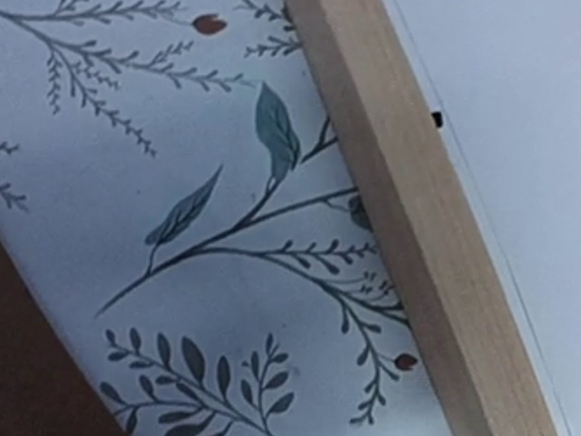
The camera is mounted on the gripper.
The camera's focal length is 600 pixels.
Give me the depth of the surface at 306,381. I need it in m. Its depth is about 0.154 meters.
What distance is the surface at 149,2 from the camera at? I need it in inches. Close to 6.7 inches.
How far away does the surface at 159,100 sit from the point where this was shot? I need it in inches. 6.4 inches, roughly.
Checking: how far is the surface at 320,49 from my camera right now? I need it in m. Around 0.163 meters.
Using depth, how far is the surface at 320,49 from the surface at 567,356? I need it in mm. 112 millimeters
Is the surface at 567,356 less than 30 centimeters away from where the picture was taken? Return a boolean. true
